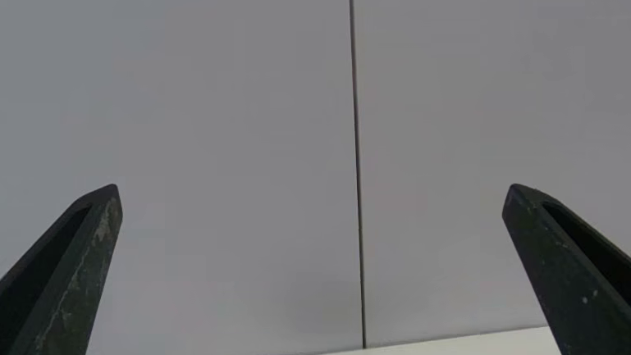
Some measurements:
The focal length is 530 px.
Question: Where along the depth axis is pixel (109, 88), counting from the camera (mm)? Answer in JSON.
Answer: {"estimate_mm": 489}

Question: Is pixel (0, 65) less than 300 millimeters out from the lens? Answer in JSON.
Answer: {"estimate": false}

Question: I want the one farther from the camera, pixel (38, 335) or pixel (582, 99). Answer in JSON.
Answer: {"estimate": "pixel (582, 99)"}

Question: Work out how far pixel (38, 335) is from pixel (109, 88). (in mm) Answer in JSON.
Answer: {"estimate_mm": 456}

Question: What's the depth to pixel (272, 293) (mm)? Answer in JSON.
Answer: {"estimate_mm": 575}

